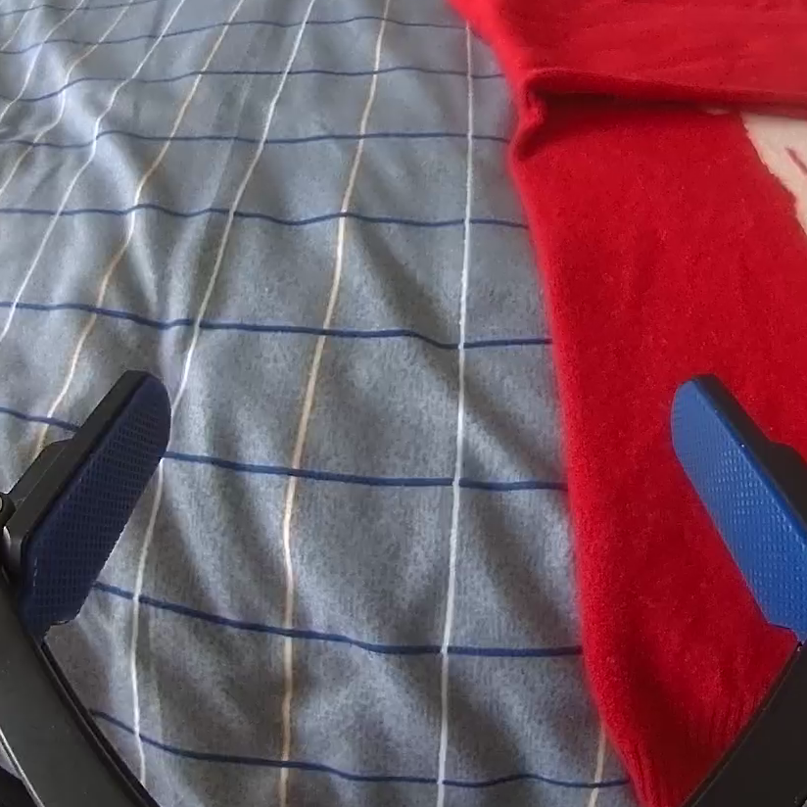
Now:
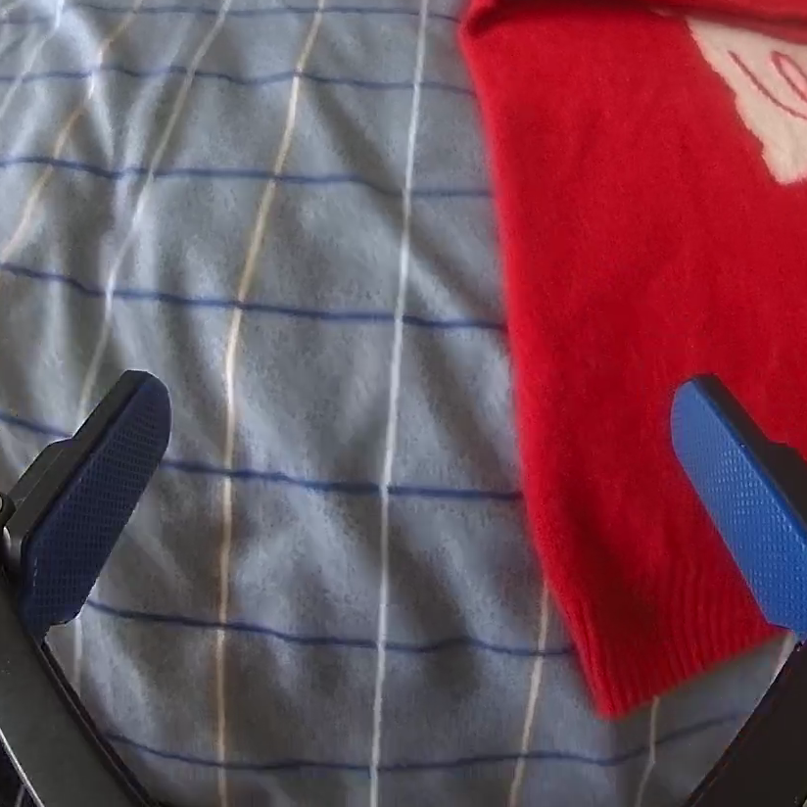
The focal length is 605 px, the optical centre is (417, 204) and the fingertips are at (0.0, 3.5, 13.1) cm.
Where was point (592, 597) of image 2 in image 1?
[648, 737]
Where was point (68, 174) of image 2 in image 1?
[112, 323]
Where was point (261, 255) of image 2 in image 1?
[314, 418]
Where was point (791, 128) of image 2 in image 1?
out of view
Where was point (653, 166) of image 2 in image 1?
[713, 294]
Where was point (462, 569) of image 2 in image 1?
[521, 717]
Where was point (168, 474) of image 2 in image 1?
[227, 631]
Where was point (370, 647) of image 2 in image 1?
[430, 783]
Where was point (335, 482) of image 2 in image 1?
[395, 645]
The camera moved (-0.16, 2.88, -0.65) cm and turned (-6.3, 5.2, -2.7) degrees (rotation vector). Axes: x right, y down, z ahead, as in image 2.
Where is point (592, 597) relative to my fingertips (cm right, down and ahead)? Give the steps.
Match in image 1: (648, 737)
Lens distortion: too large to triangulate
Depth by eye ≈ 13.3 cm
Right of the camera ≈ 4.7 cm
Down from the camera ≈ 10.6 cm
Offset = (right, down, depth) − fingertips = (4.7, 10.6, 13.3) − (0.0, 3.5, 13.1) = (4.7, 7.1, 0.2) cm
Between the fingers? no
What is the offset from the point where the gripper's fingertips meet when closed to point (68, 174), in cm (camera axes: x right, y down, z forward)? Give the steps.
Match in image 1: (112, 323)
Lens distortion: too large to triangulate
Depth by eye ≈ 20.3 cm
Right of the camera ≈ -13.3 cm
Down from the camera ≈ -1.1 cm
Offset = (right, down, depth) − fingertips = (-13.3, -1.1, 20.3) − (0.0, 3.5, 13.1) = (-13.3, -4.6, 7.2) cm
Between the fingers? no
